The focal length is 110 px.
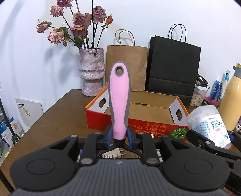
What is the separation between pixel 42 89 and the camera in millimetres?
694

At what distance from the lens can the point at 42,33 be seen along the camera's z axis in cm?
51.2

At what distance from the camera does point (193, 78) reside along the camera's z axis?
456 mm

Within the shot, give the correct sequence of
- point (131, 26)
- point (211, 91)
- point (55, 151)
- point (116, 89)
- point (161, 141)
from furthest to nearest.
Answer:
point (211, 91) → point (131, 26) → point (116, 89) → point (161, 141) → point (55, 151)

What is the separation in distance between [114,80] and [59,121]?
316 millimetres

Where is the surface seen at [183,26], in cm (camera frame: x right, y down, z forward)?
(35.0, -40.5, 44.3)

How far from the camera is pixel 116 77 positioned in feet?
0.465

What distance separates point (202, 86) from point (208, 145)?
1.677 ft

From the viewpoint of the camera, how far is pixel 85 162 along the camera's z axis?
2.27 inches

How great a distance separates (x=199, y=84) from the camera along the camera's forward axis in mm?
464

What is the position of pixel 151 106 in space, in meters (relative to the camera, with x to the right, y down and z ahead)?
(0.143, 0.028, 0.496)

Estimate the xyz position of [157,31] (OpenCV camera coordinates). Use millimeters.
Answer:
(195, -361, 479)

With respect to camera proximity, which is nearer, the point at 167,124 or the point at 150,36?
the point at 167,124

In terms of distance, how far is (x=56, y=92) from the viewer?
2.274 feet

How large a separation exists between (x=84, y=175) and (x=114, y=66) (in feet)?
0.416

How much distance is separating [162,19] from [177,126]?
52.7cm

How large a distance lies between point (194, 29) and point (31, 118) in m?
1.446

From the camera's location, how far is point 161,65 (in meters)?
0.460

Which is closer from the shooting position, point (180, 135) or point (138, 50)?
point (180, 135)

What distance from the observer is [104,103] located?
0.448 metres

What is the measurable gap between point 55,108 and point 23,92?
675mm

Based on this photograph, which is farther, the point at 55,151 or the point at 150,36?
the point at 150,36

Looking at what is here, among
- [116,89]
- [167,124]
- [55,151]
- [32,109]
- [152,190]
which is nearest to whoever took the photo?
[152,190]
